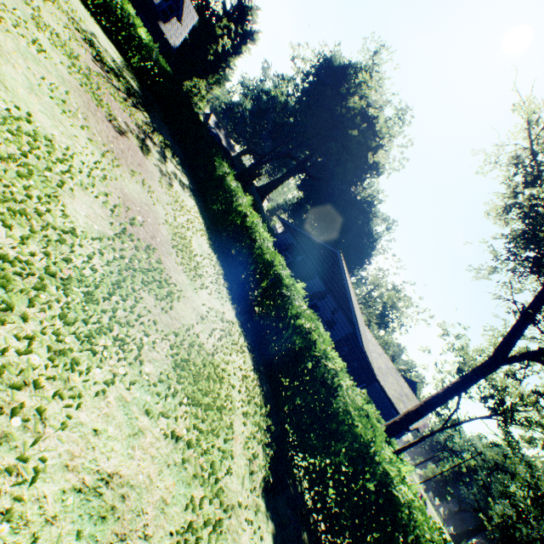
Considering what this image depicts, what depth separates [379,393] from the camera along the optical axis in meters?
52.8

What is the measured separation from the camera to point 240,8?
5453 cm

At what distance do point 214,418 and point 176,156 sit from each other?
15.7 meters

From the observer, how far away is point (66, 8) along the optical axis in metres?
12.9

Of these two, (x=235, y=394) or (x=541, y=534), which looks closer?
(x=235, y=394)

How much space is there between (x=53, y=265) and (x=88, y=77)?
978cm

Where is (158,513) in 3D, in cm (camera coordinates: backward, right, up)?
(-328, -137, -291)

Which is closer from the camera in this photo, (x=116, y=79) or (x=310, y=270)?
(x=116, y=79)

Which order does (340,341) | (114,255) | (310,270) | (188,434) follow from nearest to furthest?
(188,434) → (114,255) → (340,341) → (310,270)

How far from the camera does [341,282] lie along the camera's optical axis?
1855 cm

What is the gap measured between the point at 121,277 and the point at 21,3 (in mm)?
10024

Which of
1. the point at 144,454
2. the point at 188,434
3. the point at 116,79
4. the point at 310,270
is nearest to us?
the point at 144,454

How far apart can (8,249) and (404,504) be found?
9801 millimetres

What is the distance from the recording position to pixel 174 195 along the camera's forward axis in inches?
443

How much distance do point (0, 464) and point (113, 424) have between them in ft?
3.74

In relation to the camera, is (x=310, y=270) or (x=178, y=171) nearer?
(x=178, y=171)

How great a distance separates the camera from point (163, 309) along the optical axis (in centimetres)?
547

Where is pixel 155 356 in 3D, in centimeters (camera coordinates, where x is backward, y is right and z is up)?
(-455, -194, -142)

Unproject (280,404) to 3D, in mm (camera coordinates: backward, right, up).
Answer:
(-8844, 290, -4298)

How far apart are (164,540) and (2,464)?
7.01 ft

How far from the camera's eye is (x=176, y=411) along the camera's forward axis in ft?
14.3

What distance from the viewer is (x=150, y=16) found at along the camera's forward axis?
25.8m

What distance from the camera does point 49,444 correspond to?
2.56 metres
